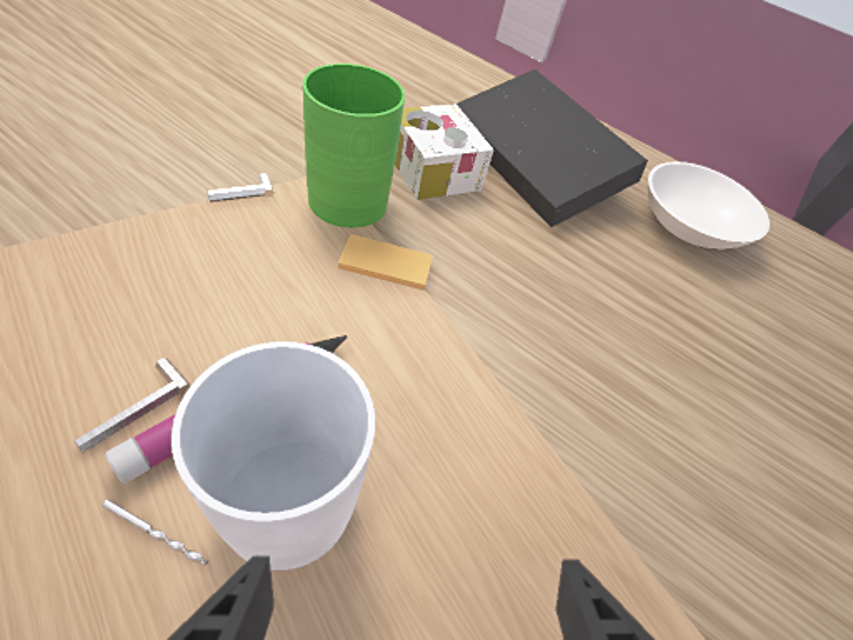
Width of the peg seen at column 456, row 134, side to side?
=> 0.7 inches
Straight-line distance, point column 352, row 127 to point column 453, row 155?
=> 4.2 inches
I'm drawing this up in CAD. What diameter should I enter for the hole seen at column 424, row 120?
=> 1.2 inches
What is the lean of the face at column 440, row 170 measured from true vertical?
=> 0 deg
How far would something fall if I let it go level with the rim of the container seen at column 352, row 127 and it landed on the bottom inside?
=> 3.4 inches
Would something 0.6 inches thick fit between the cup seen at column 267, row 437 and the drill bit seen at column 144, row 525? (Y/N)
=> N
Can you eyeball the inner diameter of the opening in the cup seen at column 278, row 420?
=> 2.5 inches
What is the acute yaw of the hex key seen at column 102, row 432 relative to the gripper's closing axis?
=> 48 deg
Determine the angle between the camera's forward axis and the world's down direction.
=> 40 deg
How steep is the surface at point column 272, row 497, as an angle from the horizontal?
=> 0 deg
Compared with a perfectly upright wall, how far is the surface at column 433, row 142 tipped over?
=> 89 deg
